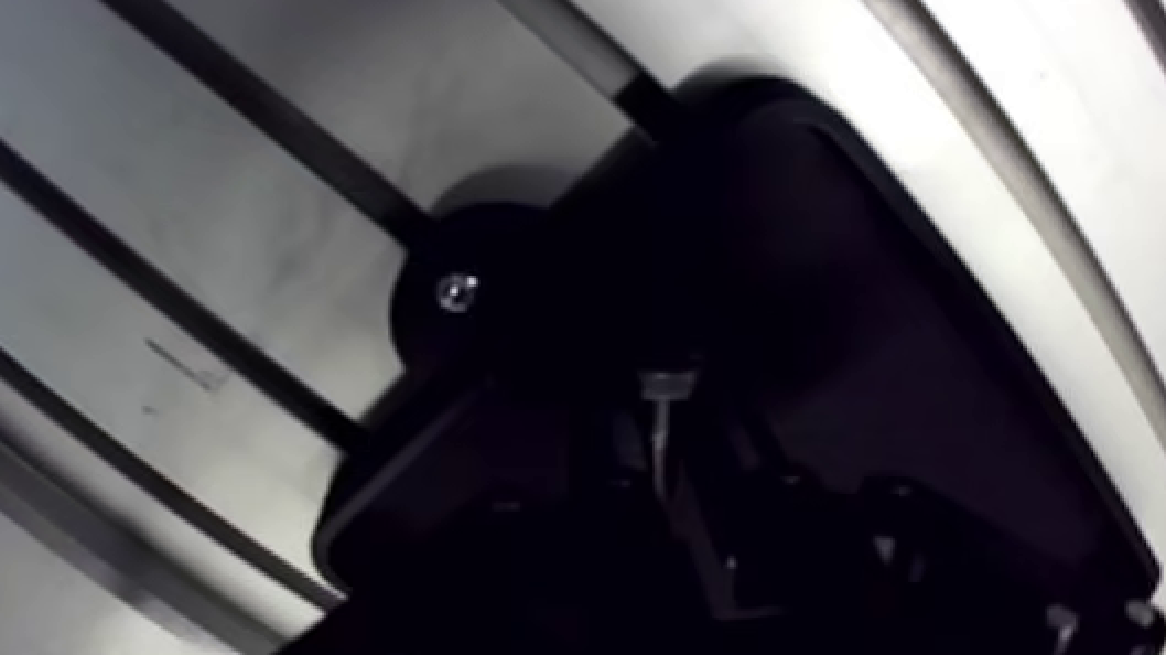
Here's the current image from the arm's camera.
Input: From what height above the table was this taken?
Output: ~15.9 centimetres
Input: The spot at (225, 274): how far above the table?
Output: ~0.0 centimetres
